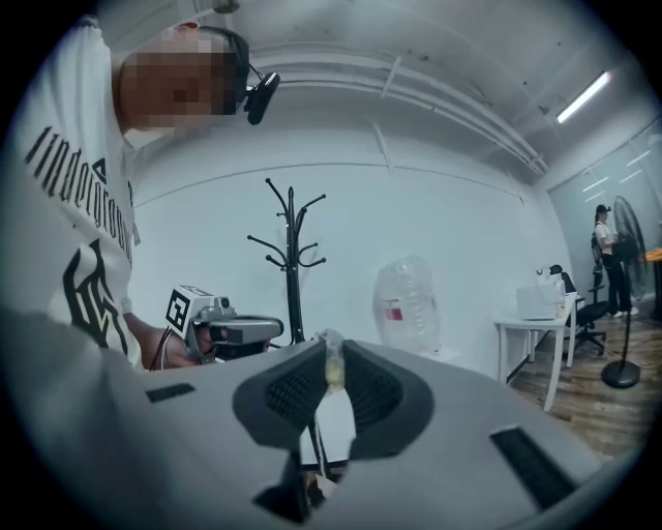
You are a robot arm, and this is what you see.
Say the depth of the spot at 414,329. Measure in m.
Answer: 0.635 metres.
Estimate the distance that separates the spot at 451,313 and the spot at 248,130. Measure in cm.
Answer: 220.4 centimetres.
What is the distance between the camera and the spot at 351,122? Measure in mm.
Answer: 1184 millimetres.
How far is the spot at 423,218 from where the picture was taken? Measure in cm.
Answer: 104.4 centimetres.
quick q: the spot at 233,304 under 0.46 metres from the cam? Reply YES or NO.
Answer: NO.
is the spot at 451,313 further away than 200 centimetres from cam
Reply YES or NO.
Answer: NO.
